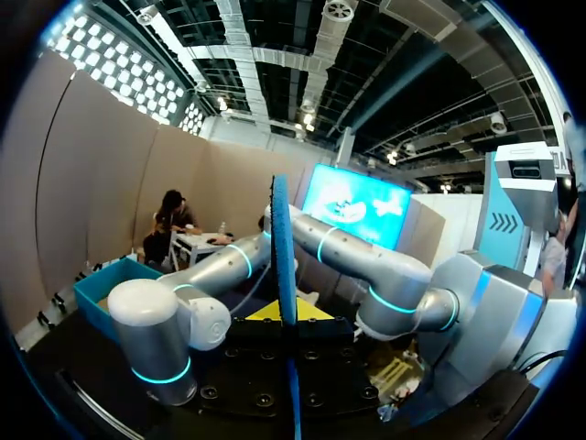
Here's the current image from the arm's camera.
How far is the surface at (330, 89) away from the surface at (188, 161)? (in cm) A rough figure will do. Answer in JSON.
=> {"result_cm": 450}
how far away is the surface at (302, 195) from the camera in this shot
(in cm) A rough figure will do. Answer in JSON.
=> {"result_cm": 229}
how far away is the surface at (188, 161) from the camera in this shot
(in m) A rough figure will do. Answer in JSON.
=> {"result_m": 2.33}
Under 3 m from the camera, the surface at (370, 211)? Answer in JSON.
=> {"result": true}
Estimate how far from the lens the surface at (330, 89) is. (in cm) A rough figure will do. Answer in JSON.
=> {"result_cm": 451}
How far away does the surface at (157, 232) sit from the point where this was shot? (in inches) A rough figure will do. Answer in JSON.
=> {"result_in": 77}
